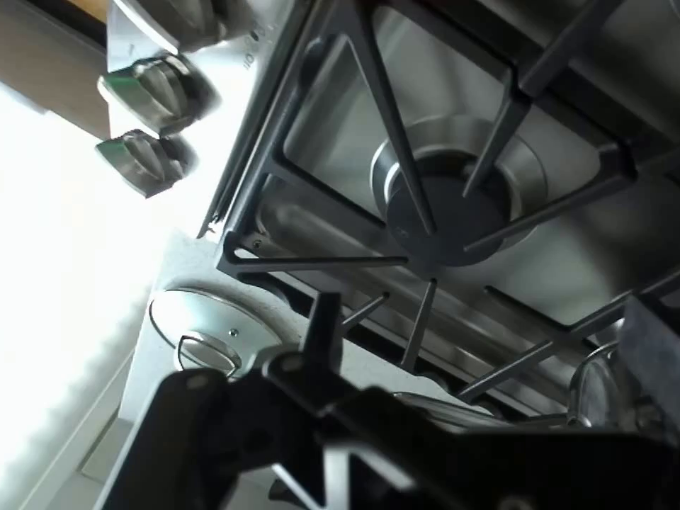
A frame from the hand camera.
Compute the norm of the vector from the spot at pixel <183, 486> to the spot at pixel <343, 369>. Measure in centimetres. ~51.6 centimetres
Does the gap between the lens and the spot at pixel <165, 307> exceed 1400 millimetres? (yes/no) No.
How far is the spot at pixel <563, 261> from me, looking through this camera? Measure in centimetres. Roughly 41.3 centimetres.
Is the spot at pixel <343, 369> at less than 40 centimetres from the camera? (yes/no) No.
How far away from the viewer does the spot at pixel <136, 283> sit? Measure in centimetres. Depth: 124.0 centimetres.
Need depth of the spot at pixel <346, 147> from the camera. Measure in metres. I'd say 0.397 metres.
